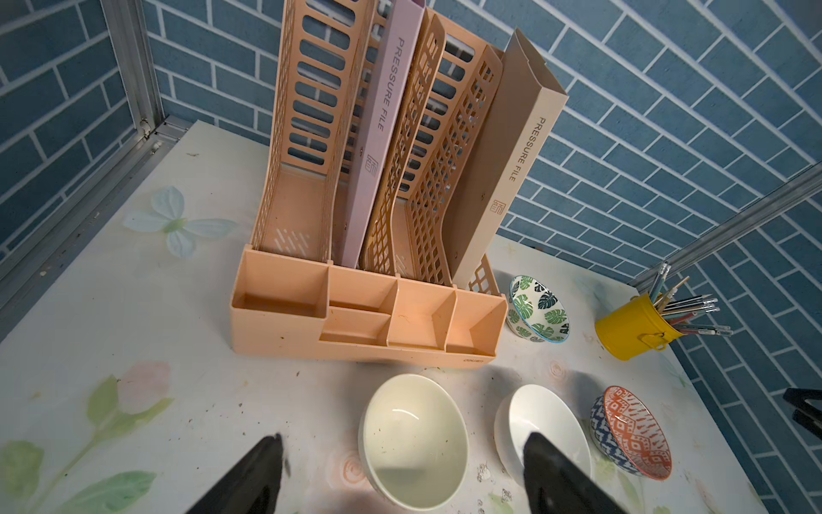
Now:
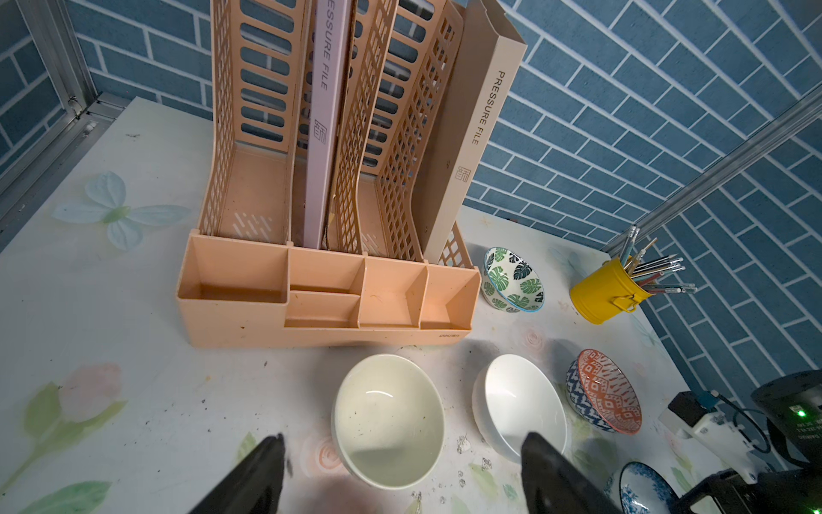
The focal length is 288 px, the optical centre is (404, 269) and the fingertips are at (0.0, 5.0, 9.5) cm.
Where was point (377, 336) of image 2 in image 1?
[404, 355]
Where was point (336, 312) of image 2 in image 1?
[366, 329]
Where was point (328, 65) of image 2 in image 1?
[387, 110]
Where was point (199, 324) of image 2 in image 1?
[244, 331]
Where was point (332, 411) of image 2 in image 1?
[360, 426]
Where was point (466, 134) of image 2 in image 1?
[504, 171]
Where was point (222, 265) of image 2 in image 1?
[267, 278]
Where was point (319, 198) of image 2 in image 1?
[363, 224]
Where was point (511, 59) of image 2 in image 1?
[553, 107]
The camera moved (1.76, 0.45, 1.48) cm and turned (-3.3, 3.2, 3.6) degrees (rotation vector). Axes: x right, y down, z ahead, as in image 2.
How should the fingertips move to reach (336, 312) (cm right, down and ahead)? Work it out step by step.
In image 1: (366, 329)
Lens distortion: small
Without the rotation = (366, 329) rotated by (3.3, -3.2, -3.6) degrees = (353, 315)
Parallax in x = 353 - 336 = 17 px
Pixels from centre = 353 - 404 = -51 px
Depth = (focal length × move right - pixels from centre × move ahead) / parallax = (288 × 1.76 - (-51) × 1.48) / 17 = (506.88 - (-75.48)) / 17 = 582.36 / 17 = 34.3 cm
Right of the camera ≈ -8.0 cm
Down from the camera ≈ 4.7 cm
Offset = (right, down, depth) - fingertips = (-8.0, 4.7, 34.3) - (0.0, 5.0, 9.5) = (-8.0, -0.3, 24.8) cm
Between the fingers? no
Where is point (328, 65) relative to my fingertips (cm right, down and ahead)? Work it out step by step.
In image 1: (387, 110)
Lens distortion: small
Without the rotation = (387, 110) rotated by (3.3, -3.2, -3.6) degrees = (359, 89)
Parallax in x = 359 - 328 = 31 px
Pixels from centre = 359 - 404 = -45 px
Depth = (focal length × move right - pixels from centre × move ahead) / parallax = (288 × 1.76 - (-45) × 1.48) / 31 = (506.88 - (-66.6)) / 31 = 573.48 / 31 = 18.5 cm
Right of the camera ≈ -4.9 cm
Down from the camera ≈ -12.3 cm
Offset = (right, down, depth) - fingertips = (-4.9, -12.3, 18.5) - (0.0, 5.0, 9.5) = (-4.9, -17.3, 9.0) cm
Between the fingers? no
